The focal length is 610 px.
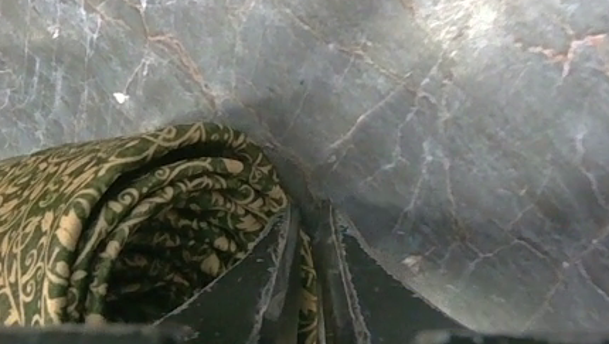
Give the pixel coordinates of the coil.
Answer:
(74, 225)

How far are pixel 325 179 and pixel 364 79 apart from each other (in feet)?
0.09

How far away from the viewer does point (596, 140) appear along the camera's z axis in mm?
111

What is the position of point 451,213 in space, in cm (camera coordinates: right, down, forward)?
(3.2, 0.9, 13.4)

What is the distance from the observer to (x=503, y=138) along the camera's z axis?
0.400 ft

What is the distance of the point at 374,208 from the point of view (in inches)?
5.73

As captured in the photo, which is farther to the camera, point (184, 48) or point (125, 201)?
point (184, 48)

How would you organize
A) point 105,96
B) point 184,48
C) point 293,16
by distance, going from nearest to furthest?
point 293,16 → point 184,48 → point 105,96

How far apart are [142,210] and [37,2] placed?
0.380ft

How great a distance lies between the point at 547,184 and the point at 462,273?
0.03 meters

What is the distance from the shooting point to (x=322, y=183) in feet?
0.50

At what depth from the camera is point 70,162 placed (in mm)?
142

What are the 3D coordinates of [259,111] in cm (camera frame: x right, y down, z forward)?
(-1.1, -1.6, 15.9)

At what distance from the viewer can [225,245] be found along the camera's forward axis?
0.15 m

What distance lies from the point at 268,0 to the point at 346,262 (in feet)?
0.24

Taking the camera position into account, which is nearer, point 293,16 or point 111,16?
point 293,16

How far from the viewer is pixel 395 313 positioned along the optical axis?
0.273ft

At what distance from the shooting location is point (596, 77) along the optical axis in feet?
0.36
